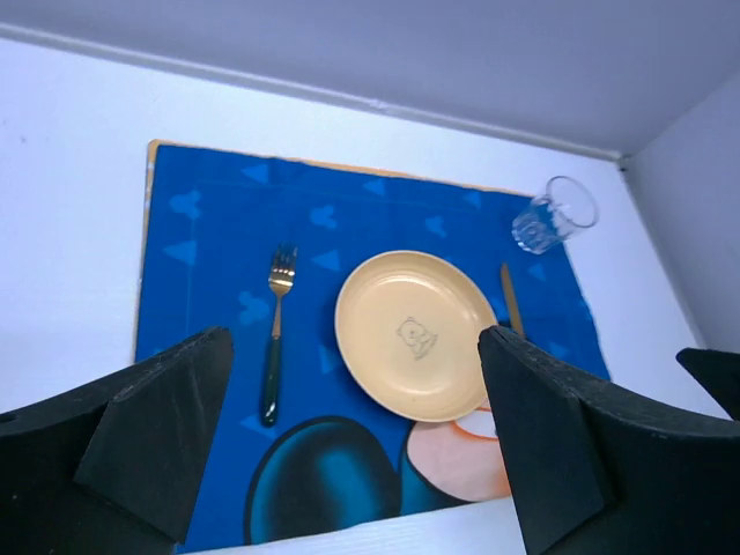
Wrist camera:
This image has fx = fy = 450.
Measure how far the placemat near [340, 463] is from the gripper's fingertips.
31.4cm
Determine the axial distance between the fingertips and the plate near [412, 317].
21.7cm
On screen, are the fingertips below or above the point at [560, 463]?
above
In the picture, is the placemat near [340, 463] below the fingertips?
yes
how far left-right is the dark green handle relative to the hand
left by 9.0cm
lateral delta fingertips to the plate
right by 5.1cm
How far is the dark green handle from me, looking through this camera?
42.5cm
